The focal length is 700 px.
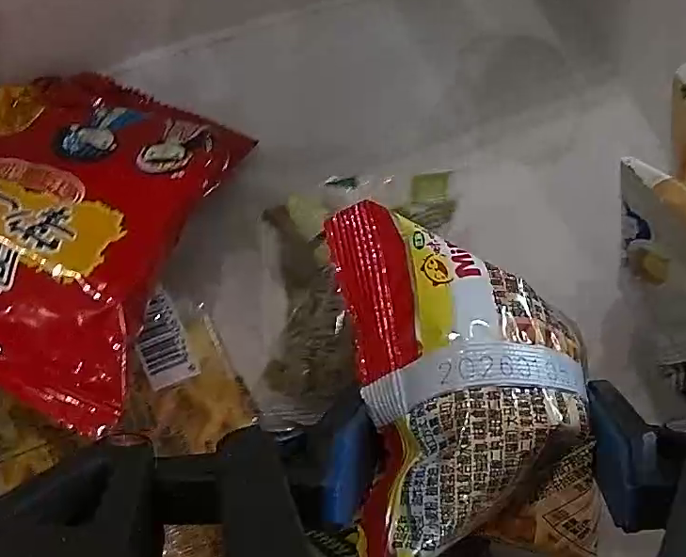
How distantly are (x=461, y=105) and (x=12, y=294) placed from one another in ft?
0.555

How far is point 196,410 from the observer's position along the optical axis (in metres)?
0.177

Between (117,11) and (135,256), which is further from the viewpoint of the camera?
(117,11)

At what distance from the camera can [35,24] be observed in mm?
181

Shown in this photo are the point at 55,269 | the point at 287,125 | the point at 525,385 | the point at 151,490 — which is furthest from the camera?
the point at 287,125

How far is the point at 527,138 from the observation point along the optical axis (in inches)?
9.81

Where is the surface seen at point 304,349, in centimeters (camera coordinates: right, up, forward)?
(-1.0, -1.9, 18.5)

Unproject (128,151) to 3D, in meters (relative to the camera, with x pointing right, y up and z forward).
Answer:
(-0.061, 0.034, 0.187)

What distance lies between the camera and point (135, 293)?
158 millimetres

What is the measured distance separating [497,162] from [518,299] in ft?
0.401

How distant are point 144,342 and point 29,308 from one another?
0.132 feet

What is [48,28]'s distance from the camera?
186 mm

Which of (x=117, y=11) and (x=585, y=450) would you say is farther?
(x=117, y=11)

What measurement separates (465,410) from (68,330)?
8.6cm

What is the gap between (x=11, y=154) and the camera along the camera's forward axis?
0.575 ft

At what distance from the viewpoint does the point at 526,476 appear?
0.123 metres

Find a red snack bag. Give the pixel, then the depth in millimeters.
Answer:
(14,244), 154 millimeters

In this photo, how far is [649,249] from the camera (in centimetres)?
17.7
